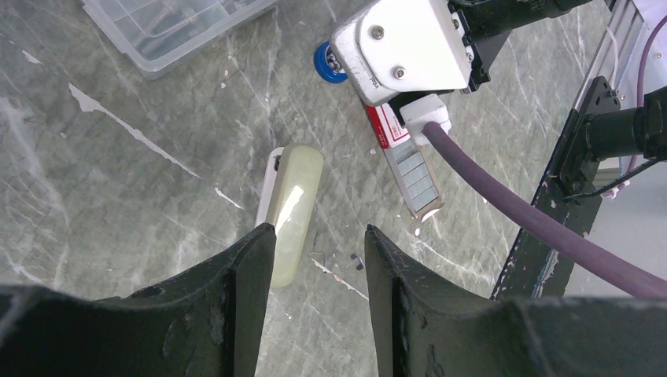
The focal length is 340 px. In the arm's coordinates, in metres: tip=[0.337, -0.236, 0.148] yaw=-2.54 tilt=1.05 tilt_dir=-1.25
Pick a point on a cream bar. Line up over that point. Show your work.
Cream bar: pixel (295, 207)
Spot straight below the gripper: (251, 226)
Offset right in the picture ≈ 0.020 m
Offset up in the picture ≈ 0.014 m
Picture right, in the arm's axes = (cos(yaw), sin(yaw)) = (cos(-2.54), sin(-2.54)) = (-0.824, -0.566)
Picture up, in the arm's axes = (-sin(yaw), cos(yaw)) = (0.566, -0.824)
Move = offset right × picture right + offset up × picture up = 0.020 × (-0.824, -0.566) + 0.014 × (0.566, -0.824) = (-0.009, -0.023) m
Goal = tip + move = (0.337, -0.236) + (-0.009, -0.023) = (0.328, -0.259) m
Distance to move = √((-0.009)² + (-0.023)²) = 0.025 m
Lined up to begin with (within 0.02 m)? 0.025 ≥ 0.02, so no
